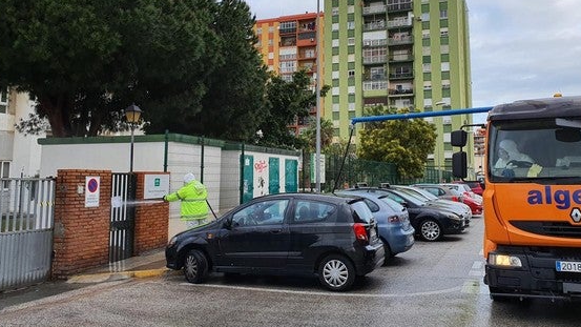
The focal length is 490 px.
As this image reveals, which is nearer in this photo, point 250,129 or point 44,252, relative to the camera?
point 44,252

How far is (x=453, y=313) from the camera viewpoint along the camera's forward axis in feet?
20.5

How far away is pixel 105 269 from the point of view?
937 centimetres

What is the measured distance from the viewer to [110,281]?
8.63 m

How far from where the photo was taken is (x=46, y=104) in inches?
689

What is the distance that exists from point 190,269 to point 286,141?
1998 cm

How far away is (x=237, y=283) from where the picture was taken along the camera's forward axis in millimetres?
8318

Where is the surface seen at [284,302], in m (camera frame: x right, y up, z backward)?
(-0.09, -1.97, -6.98)

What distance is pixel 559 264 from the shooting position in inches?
218

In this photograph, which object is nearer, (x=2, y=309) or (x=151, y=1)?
(x=2, y=309)

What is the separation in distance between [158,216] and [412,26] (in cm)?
7523

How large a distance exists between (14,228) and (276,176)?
11.3m

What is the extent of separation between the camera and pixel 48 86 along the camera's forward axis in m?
15.7

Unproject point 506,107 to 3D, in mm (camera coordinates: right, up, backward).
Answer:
(2787, 717, -6284)

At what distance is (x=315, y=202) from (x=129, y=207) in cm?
485

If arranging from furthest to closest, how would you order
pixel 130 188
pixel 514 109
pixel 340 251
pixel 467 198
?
pixel 467 198, pixel 130 188, pixel 340 251, pixel 514 109

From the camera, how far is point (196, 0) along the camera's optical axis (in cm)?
1834

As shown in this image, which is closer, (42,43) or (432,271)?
(432,271)

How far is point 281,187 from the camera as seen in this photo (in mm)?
19081

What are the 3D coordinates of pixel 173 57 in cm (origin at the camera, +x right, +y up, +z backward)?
(-387, 353, -1625)

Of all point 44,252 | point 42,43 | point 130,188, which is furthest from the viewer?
point 42,43

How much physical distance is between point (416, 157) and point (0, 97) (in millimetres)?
29478

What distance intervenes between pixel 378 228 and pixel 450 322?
12.8 feet
